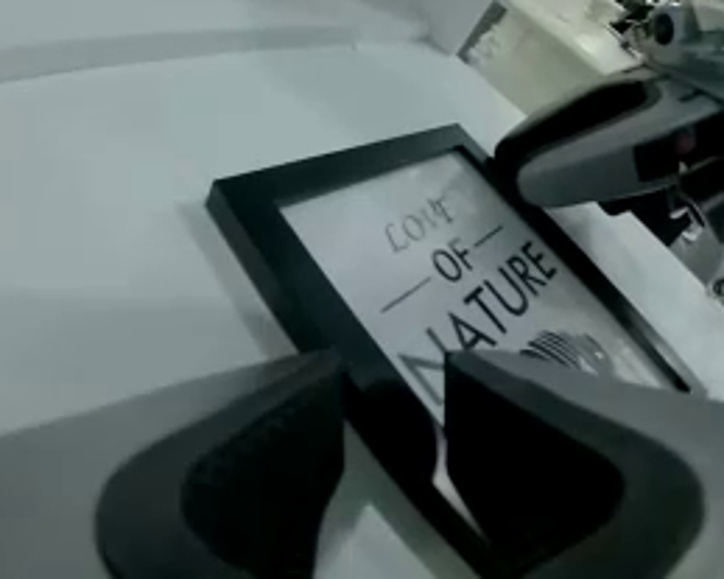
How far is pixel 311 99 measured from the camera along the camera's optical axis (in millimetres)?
198

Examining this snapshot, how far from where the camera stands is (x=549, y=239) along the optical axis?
7.57 inches

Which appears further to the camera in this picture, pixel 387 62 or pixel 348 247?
pixel 387 62

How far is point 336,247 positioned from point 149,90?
0.345 feet

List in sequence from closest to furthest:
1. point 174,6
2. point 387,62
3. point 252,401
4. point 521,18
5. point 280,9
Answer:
1. point 252,401
2. point 174,6
3. point 280,9
4. point 387,62
5. point 521,18

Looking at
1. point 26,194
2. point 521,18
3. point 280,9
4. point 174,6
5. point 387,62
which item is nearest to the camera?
point 26,194

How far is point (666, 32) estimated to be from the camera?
15.7 centimetres

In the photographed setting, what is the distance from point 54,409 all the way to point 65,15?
0.152 metres

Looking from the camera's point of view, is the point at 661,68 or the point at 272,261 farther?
the point at 661,68

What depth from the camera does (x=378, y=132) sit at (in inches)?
8.24

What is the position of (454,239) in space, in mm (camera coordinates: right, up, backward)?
(35, 18, -157)

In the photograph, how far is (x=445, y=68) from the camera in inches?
11.78

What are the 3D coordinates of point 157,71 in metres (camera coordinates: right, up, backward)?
(-0.093, 0.091, -0.160)

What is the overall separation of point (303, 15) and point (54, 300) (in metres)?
0.207

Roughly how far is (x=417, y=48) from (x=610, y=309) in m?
0.244

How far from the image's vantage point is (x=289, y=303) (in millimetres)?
132

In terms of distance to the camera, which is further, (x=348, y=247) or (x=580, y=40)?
(x=580, y=40)

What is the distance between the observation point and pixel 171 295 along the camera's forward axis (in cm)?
12.3

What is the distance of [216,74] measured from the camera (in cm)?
17.6

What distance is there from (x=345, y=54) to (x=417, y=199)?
0.145m

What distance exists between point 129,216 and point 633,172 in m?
0.198

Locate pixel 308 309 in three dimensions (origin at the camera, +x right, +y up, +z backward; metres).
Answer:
(-0.017, -0.006, -0.136)

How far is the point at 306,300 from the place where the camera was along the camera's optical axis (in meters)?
0.135
